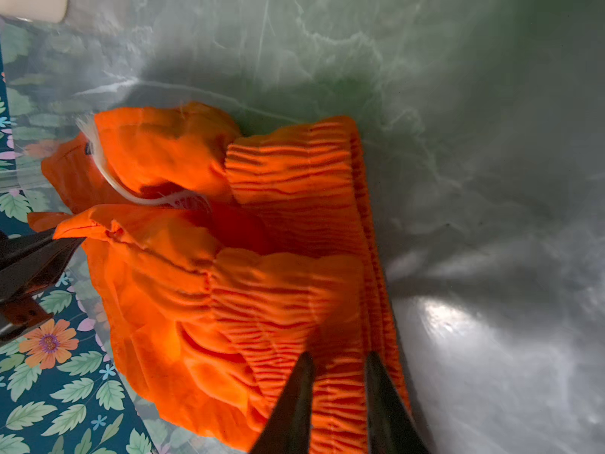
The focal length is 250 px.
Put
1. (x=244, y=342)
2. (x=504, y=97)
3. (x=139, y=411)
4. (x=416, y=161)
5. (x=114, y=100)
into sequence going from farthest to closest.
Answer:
(x=139, y=411) → (x=114, y=100) → (x=244, y=342) → (x=416, y=161) → (x=504, y=97)

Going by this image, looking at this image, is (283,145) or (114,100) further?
(114,100)

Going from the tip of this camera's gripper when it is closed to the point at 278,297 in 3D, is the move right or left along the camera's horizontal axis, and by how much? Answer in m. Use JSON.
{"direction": "left", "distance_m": 0.020}

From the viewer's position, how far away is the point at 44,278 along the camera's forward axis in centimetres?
28.5

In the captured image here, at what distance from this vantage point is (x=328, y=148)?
0.090 m

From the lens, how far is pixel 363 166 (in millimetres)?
96

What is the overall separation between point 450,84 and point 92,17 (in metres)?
0.263

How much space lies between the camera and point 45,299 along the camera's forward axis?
71.7cm

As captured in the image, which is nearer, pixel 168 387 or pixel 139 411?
pixel 168 387

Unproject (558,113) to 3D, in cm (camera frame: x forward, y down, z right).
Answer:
(5.8, -2.8, 6.8)

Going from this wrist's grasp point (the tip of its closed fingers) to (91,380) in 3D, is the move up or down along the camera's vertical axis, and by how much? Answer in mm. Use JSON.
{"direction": "down", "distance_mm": 309}

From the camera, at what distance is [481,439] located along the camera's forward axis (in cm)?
10.3

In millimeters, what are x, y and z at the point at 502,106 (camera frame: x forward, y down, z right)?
(65, -33, 58)

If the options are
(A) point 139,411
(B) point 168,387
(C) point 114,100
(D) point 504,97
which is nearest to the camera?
(D) point 504,97

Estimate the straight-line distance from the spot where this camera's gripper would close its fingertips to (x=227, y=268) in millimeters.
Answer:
52

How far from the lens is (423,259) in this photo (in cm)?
9.5

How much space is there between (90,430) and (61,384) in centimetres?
12.5

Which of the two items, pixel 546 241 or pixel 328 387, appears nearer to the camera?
pixel 546 241

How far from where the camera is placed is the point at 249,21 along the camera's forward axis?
0.114 m

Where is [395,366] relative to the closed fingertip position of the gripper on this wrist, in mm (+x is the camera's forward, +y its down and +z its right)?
(11, 9, 28)

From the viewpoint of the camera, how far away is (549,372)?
0.078m

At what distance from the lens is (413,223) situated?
0.093m

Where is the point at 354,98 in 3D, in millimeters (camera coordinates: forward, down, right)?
(94, -46, 20)

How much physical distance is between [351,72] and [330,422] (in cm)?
12.1
